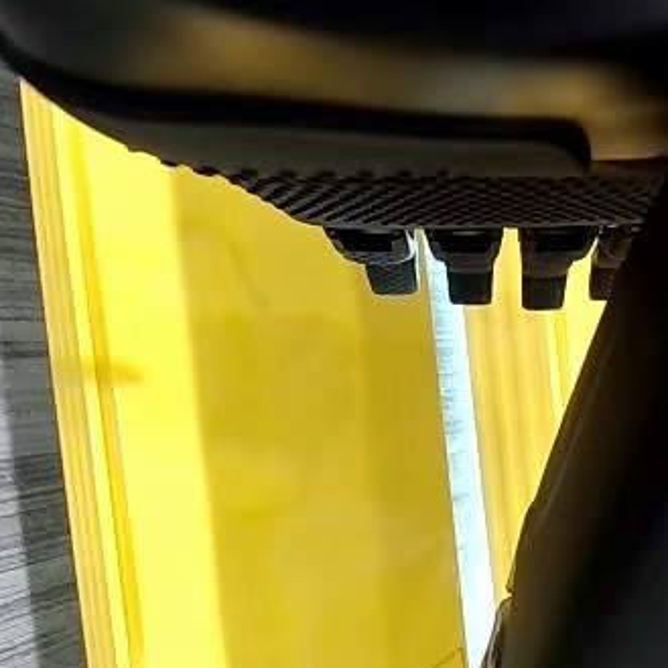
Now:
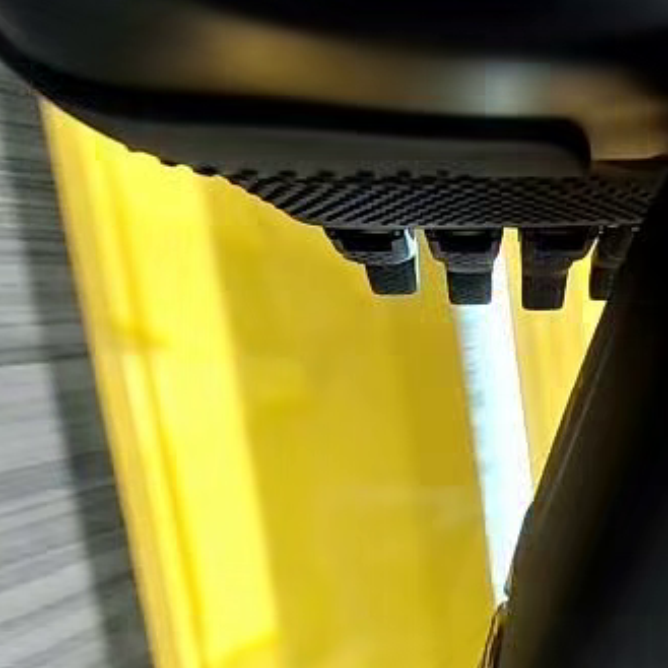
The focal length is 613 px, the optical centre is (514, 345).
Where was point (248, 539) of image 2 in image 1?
[194, 544]
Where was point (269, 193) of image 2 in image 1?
on the gripper
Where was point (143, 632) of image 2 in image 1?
[80, 649]
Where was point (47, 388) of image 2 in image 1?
[0, 385]
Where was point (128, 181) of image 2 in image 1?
[98, 173]
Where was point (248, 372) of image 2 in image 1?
[207, 372]
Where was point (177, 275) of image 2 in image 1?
[140, 269]
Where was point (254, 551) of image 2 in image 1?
[200, 558]
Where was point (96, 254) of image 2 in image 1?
[59, 243]
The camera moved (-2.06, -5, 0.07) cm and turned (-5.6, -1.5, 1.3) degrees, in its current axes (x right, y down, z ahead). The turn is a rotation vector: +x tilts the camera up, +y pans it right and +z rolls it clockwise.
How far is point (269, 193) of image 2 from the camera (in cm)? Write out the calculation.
Same point in image 1: it moves with the camera, so can't triangulate
Depth ≈ 8.7 cm
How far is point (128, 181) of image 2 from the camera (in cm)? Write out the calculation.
Same point in image 1: (98, 173)
Lens distortion: small
Corrected for the turn = (98, 173) rotated by (5.6, 1.5, -1.3) degrees = (104, 120)
Disparity in y = 120 − 181 = -61 px
Pixels from centre = 120 − 345 = -225 px
Depth = (focal length × move down − pixels from centre × move ahead) ÷ disparity = (613 × (-5) − (-225) × 0.07) ÷ (-61) = (-3065 − (-15.75)) ÷ (-61) = -3049.25 ÷ (-61) = 50.0 cm
